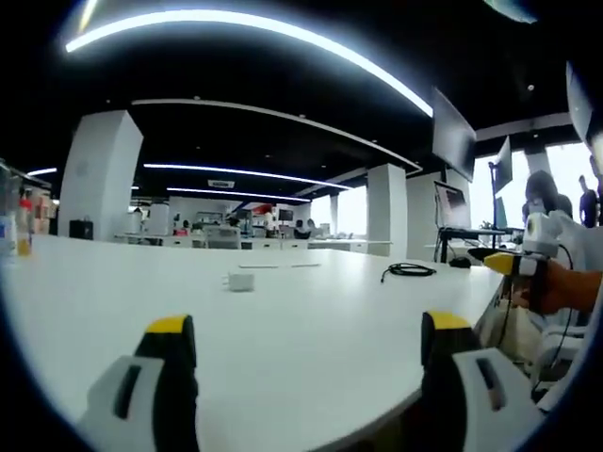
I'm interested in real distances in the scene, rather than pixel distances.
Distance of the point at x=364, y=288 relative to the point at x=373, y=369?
About 285 millimetres
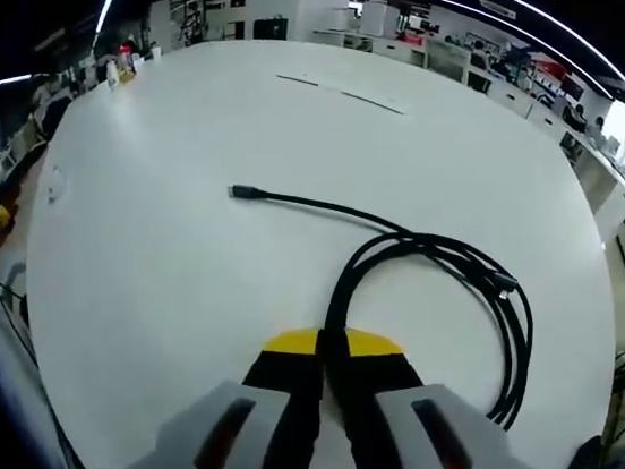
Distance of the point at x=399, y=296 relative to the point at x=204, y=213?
About 164 millimetres
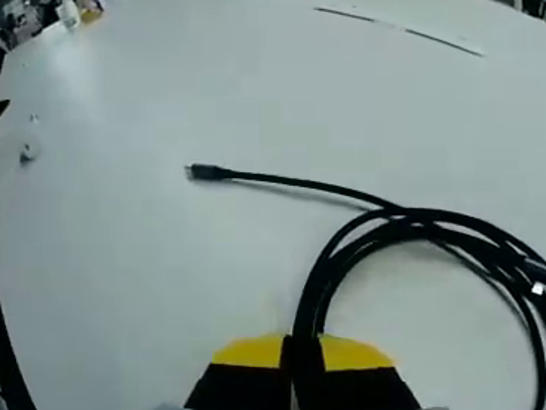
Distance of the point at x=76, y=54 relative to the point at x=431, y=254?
About 736 millimetres
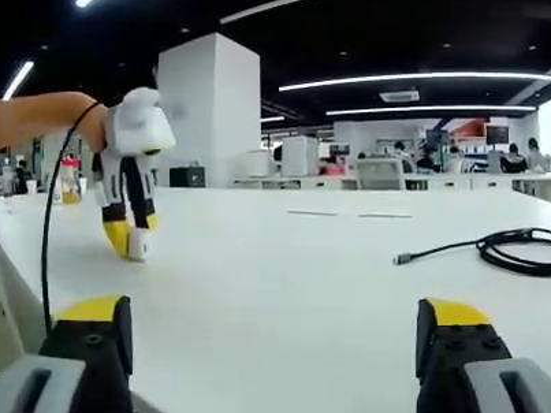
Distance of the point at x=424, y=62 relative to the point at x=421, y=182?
About 2943 millimetres
